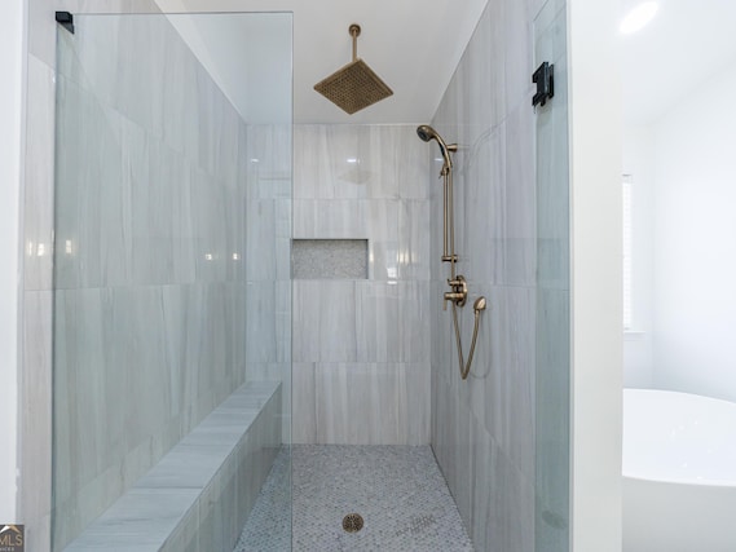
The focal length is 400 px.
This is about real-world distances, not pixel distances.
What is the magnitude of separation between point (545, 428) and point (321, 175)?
249cm

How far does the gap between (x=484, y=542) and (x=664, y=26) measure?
256cm

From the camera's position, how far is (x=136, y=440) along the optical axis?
4.00 feet

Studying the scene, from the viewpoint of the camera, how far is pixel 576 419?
0.96m

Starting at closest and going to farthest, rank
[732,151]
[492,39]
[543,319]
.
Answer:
[543,319]
[492,39]
[732,151]

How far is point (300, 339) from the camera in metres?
3.08

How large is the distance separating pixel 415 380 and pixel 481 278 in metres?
1.58

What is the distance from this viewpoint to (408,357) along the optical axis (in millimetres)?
3115

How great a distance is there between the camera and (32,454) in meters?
0.98

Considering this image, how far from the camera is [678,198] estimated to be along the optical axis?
9.10 feet

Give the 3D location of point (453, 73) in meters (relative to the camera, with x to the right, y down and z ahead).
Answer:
(0.48, -1.15, 2.27)

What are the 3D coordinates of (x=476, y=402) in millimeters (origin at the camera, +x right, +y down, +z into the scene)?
(490, 575, 1823)

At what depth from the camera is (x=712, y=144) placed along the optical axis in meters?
2.50

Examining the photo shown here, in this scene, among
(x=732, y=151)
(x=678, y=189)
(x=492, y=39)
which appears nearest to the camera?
(x=492, y=39)

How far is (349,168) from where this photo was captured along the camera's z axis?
3116 millimetres

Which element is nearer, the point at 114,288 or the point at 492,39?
the point at 114,288

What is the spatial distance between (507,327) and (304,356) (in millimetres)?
1982

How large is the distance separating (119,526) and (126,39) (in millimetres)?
1437

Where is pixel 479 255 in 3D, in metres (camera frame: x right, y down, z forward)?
(0.49, -0.09, 1.80)

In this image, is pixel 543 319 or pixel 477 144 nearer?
pixel 543 319

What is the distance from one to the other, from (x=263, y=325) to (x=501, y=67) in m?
1.25

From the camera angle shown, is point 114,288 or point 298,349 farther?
point 298,349

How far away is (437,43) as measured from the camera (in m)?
2.12
